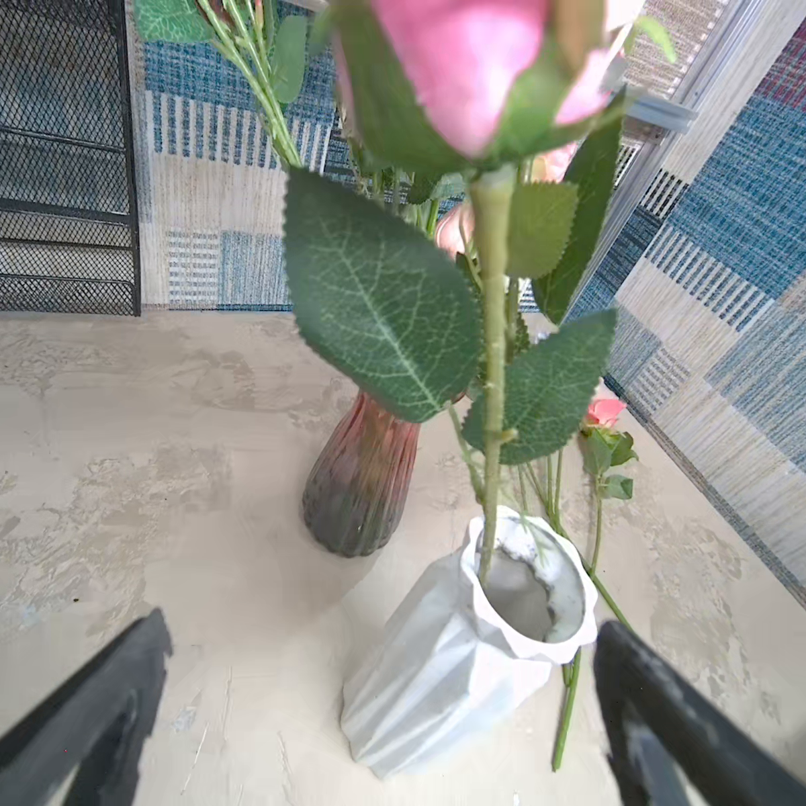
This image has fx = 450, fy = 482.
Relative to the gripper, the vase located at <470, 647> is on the right.
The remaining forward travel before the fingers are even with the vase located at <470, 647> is 79 millimetres.
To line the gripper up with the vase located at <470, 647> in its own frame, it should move 45 millimetres to the right and 112 millimetres down.
